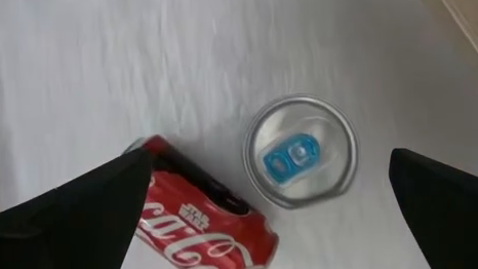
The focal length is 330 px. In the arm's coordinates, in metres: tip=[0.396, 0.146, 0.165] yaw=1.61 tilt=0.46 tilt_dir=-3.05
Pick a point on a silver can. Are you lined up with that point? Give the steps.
Silver can: pixel (301, 151)
Spot straight below the gripper: (262, 156)
Gap right in the picture ≈ 0.017 m
Gap up in the picture ≈ 0.002 m
Picture right, in the arm's axes = (cos(yaw), sin(yaw)) = (cos(1.61), sin(1.61)) = (-0.039, 0.999)
Picture up, in the arm's axes = (-sin(yaw), cos(yaw)) = (-0.999, -0.039)
Move = gap right * picture right + gap up * picture up = 0.017 * (-0.039, 0.999) + 0.002 * (-0.999, -0.039) = (-0.003, 0.017) m
Target = tip + move = (0.396, 0.146) + (-0.003, 0.017) = (0.393, 0.163) m
Distance to move = sqrt((-0.003)^2 + 0.017^2) = 0.017 m
Lined up (within 0.02 m)? 0.017 < 0.02, so yes
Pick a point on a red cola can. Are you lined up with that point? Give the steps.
Red cola can: pixel (208, 223)
Spot straight below the gripper: (262, 156)
Gap right in the picture ≈ -0.031 m
Gap up in the picture ≈ -0.045 m
Picture right, in the arm's axes = (cos(yaw), sin(yaw)) = (cos(1.61), sin(1.61)) = (-0.039, 0.999)
Picture up, in the arm's axes = (-sin(yaw), cos(yaw)) = (-0.999, -0.039)
Move = gap right * picture right + gap up * picture up = -0.031 * (-0.039, 0.999) + (-0.045) * (-0.999, -0.039) = (0.046, -0.029) m
Target = tip + move = (0.396, 0.146) + (0.046, -0.029) = (0.442, 0.117) m
Distance to move = sqrt(0.046^2 + (-0.029)^2) = 0.054 m
Lined up (within 0.02 m)? 0.054 >= 0.02, so no
